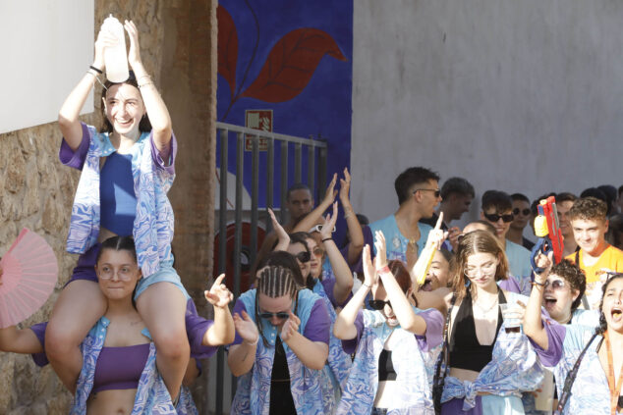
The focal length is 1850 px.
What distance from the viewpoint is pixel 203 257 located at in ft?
37.9

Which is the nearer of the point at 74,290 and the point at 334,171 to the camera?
the point at 74,290

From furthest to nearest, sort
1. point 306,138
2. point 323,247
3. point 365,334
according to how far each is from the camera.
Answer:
point 306,138
point 323,247
point 365,334

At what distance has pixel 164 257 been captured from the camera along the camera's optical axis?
24.2 feet

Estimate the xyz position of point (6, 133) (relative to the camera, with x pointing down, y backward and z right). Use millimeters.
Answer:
(-307, -7715, -1272)

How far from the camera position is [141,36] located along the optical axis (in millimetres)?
10805

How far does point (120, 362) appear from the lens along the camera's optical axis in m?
7.10

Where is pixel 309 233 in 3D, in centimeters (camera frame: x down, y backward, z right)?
(14, -1049, -1)

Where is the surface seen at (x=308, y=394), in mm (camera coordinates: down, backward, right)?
(855, -8430, -16)

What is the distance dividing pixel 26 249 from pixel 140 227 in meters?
0.59

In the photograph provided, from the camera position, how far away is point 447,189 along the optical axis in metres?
14.3

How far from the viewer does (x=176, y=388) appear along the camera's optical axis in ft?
23.8

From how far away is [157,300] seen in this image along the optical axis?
706 centimetres

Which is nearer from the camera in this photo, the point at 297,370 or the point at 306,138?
the point at 297,370

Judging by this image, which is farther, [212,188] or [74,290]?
[212,188]

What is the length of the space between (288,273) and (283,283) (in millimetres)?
155

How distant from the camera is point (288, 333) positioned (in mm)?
7664

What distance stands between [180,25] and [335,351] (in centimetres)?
334

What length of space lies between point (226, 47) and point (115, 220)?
355 inches

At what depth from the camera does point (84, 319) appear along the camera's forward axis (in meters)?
6.98

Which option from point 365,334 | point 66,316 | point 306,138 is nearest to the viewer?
point 66,316

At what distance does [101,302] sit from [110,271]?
175 millimetres

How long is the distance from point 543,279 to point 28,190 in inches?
91.3
